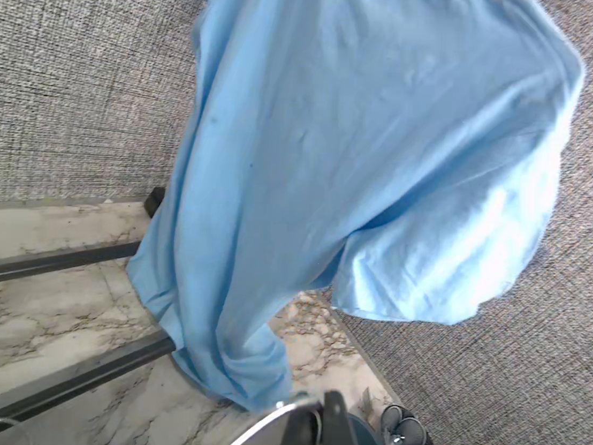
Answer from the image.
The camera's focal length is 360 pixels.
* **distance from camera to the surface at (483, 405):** 68 cm.
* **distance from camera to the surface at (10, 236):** 48 cm.
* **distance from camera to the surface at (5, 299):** 43 cm.
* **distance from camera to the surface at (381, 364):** 79 cm.
